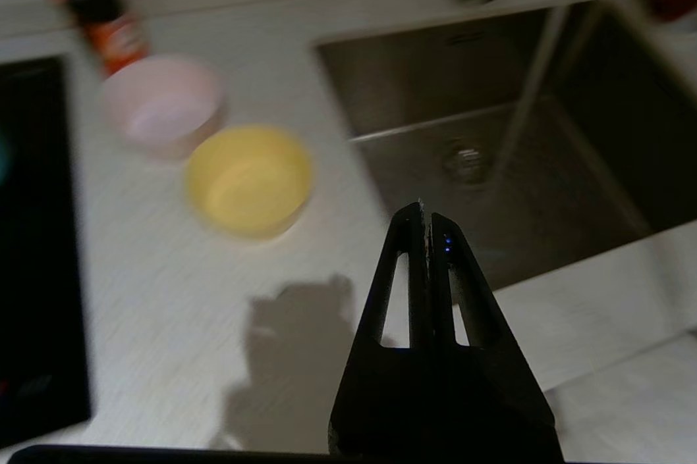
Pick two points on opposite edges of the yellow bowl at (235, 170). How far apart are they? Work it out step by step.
Actual size: about 13.0 cm
Edge pixels: (194, 151), (303, 203)
Apparent size = sqrt((303 - 194)^2 + (203 - 151)^2) = 121 px
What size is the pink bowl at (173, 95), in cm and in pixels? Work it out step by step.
Actual size: about 12.4 cm
Edge pixels: (125, 136), (207, 67)
Apparent size = sqrt((207 - 125)^2 + (136 - 67)^2) = 107 px
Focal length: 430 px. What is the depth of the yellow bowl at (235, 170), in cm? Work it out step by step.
Depth = focal length * actual size / apparent size = 430 * 13.0 / 121 = 46.2 cm
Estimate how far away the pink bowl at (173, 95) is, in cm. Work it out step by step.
Depth = focal length * actual size / apparent size = 430 * 12.4 / 107 = 49.8 cm
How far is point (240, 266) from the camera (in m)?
0.413
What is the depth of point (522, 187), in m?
0.748
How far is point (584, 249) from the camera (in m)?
0.698
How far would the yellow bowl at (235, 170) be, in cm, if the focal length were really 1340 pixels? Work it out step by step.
Depth = focal length * actual size / apparent size = 1340 * 13.0 / 121 = 144.0 cm
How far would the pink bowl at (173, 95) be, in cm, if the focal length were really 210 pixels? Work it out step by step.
Depth = focal length * actual size / apparent size = 210 * 12.4 / 107 = 24.3 cm
